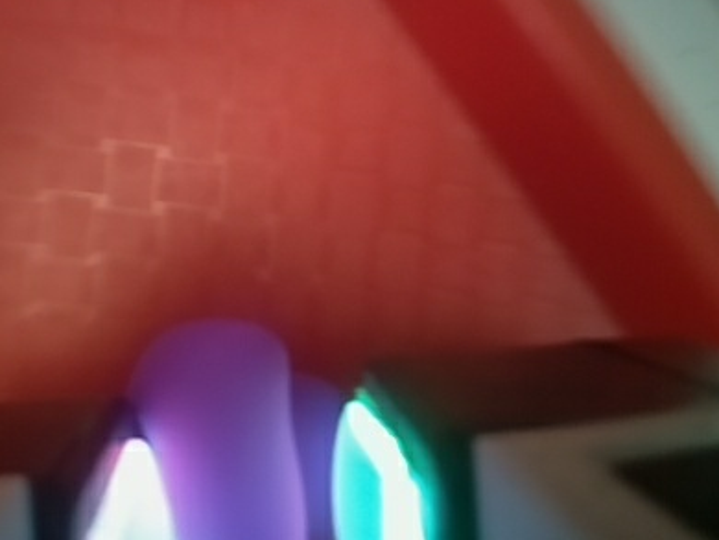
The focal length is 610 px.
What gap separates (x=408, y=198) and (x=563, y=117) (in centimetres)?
2.5

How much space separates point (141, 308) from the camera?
0.085 meters

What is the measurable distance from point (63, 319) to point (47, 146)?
2.5 cm

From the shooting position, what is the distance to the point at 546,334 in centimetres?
10.3

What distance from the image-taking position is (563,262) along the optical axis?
0.104 metres

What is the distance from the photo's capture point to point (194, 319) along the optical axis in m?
0.087

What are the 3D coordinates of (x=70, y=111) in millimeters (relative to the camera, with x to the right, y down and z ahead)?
(-42, -23, 82)

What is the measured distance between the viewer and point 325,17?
0.305 ft

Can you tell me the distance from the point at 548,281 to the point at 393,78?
0.041 m

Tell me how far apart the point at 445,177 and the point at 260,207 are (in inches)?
1.16

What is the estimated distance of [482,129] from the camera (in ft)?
0.325

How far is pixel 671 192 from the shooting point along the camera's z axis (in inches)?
3.47

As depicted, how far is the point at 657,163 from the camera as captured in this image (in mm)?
87

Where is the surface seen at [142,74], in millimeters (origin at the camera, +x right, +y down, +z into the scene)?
(-32, -29, 85)

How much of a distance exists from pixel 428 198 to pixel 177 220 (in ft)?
0.128

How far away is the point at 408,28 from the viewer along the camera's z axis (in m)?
0.095

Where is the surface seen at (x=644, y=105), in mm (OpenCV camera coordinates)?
(39, -22, 87)

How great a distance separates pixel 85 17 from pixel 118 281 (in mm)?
40
